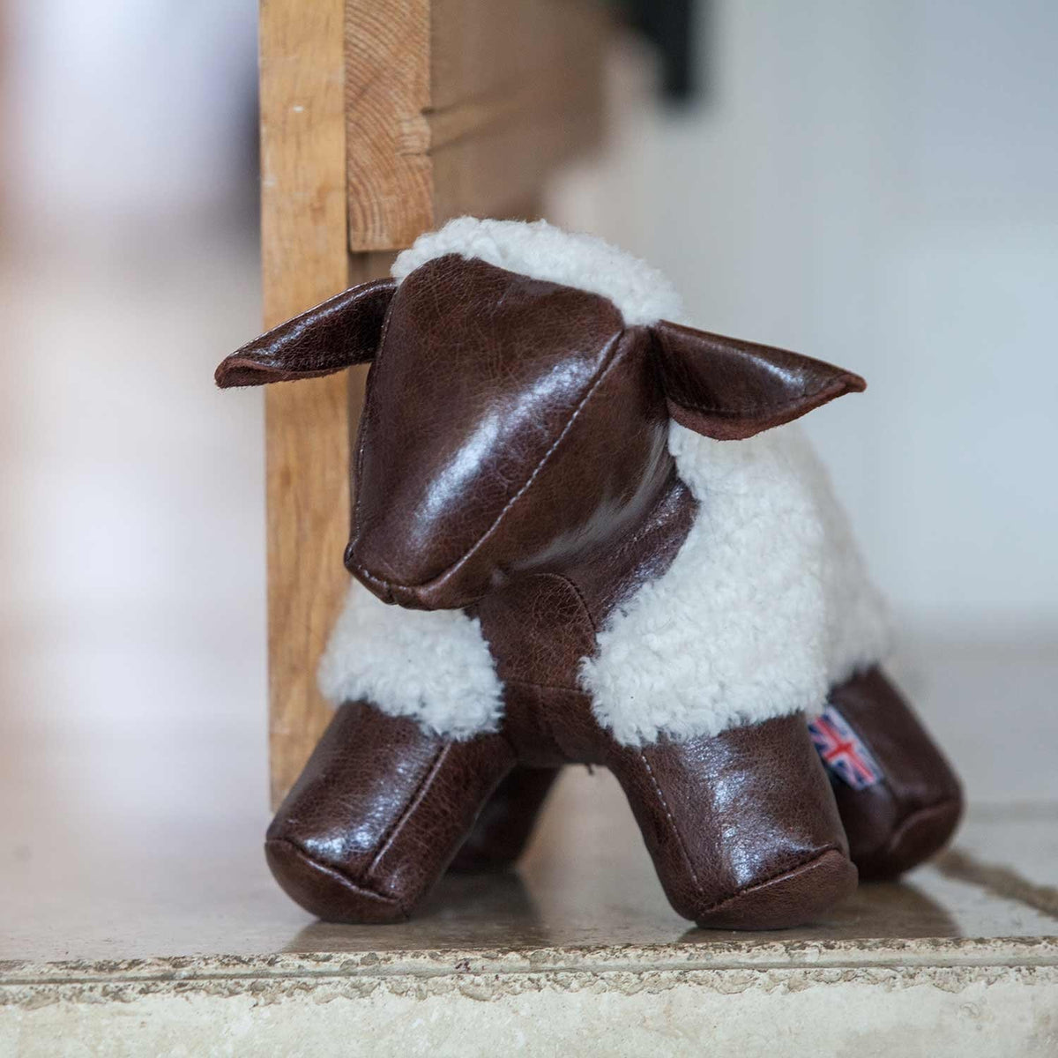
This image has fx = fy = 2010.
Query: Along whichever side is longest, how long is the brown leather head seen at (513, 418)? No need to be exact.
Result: Approx. 21 centimetres.
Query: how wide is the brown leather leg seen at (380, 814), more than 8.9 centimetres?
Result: Nope.
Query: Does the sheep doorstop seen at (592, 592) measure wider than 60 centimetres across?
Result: Nope.
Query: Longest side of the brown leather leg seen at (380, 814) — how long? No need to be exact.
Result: Approx. 9 centimetres.
